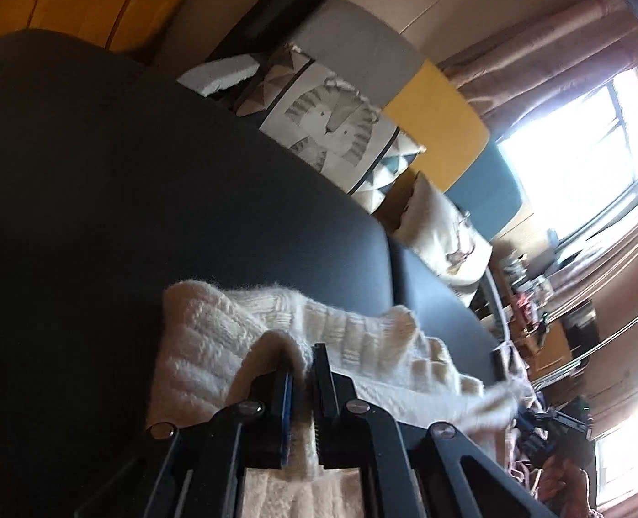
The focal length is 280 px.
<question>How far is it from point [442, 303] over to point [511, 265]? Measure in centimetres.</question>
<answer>It comes to 121.4 cm.</answer>
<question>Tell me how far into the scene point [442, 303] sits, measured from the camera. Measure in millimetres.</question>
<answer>The depth is 472 mm.</answer>
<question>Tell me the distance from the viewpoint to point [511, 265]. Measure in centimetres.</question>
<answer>131.8 cm, roughly.</answer>
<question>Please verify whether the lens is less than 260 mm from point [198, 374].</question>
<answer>yes</answer>
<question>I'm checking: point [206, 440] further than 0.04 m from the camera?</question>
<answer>yes</answer>
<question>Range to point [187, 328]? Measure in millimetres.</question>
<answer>130 mm from the camera.</answer>
